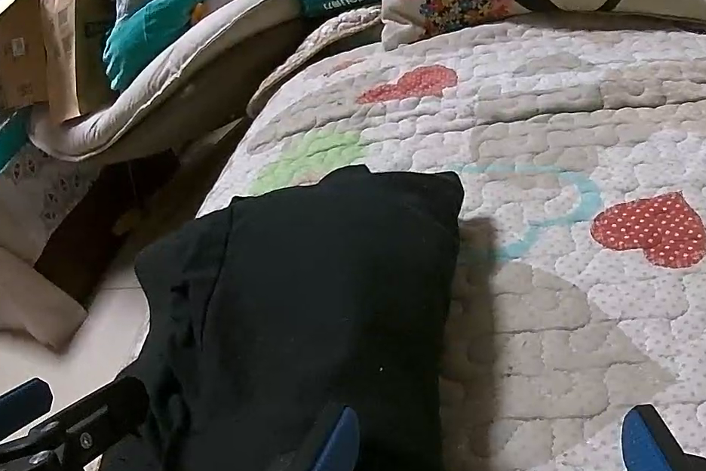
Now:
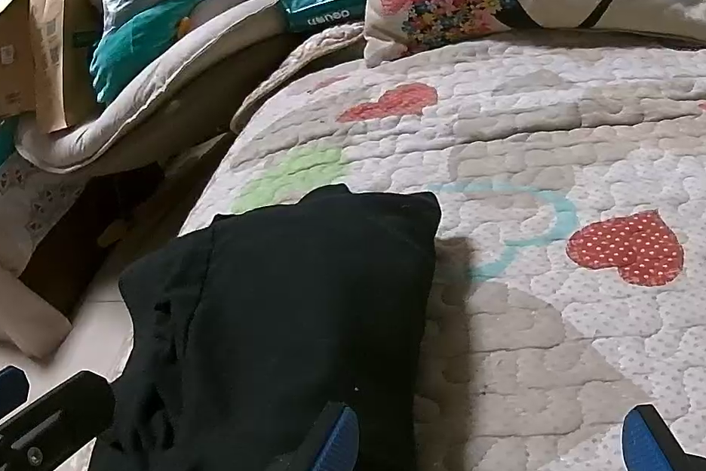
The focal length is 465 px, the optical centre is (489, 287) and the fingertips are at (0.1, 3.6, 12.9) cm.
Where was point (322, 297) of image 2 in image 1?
[345, 277]
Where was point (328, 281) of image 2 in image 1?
[351, 261]
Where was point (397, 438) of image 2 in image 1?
[419, 423]
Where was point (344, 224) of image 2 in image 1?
[364, 205]
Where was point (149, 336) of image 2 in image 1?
[165, 318]
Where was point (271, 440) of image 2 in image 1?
[290, 425]
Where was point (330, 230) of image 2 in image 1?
[350, 211]
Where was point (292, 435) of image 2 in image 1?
[314, 418]
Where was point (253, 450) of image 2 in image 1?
[273, 434]
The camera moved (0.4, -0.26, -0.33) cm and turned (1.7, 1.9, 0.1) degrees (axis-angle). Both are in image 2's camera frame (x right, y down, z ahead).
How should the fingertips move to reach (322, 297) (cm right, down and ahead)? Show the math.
Same point in image 1: (345, 277)
Lens distortion: small
Without the rotation = (345, 277) rotated by (-1.7, -1.9, -0.1) degrees = (328, 291)
Shift in x = 328 - 322 = 6 px, too small to triangulate
Depth ≈ 16.9 cm
Right of the camera ≈ -6.3 cm
Down from the camera ≈ 0.4 cm
Offset = (right, down, depth) - fingertips = (-6.3, 0.4, 16.9) - (0.1, 3.6, 12.9) = (-6.4, -3.2, 4.0) cm
If I closed now, would that point be between the fingertips? no
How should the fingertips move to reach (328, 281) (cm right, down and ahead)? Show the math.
Same point in image 1: (351, 261)
Lens distortion: small
Without the rotation = (351, 261) rotated by (-1.7, -1.9, -0.1) degrees = (334, 275)
Shift in x = 334 - 328 = 6 px, too small to triangulate
Depth ≈ 17.5 cm
Right of the camera ≈ -6.3 cm
Down from the camera ≈ -0.2 cm
Offset = (right, down, depth) - fingertips = (-6.3, -0.2, 17.5) - (0.1, 3.6, 12.9) = (-6.4, -3.8, 4.6) cm
If I closed now, would that point be between the fingertips? no
